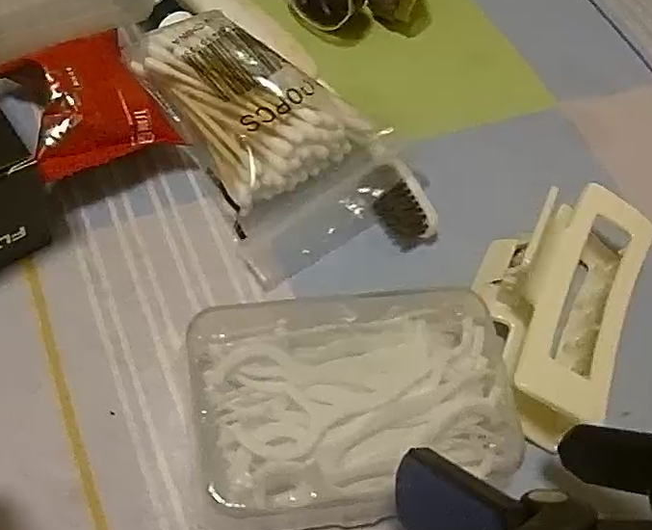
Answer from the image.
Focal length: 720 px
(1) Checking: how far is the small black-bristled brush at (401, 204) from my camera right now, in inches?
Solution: 9.2
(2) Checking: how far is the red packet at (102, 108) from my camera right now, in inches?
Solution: 8.6
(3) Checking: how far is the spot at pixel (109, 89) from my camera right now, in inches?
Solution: 8.7
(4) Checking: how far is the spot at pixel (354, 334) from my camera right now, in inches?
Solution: 7.5
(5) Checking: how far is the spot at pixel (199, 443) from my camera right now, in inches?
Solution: 6.8
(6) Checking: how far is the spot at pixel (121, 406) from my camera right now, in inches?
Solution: 7.6
